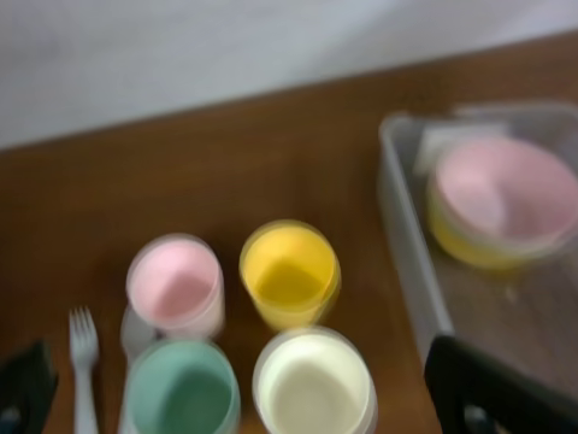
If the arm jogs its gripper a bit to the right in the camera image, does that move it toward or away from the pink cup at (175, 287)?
Away from
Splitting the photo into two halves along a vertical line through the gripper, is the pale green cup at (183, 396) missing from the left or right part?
Right
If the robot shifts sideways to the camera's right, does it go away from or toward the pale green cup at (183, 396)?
Away from
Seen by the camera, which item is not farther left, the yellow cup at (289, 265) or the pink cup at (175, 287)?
The yellow cup
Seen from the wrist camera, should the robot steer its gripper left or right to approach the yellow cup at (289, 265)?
Right
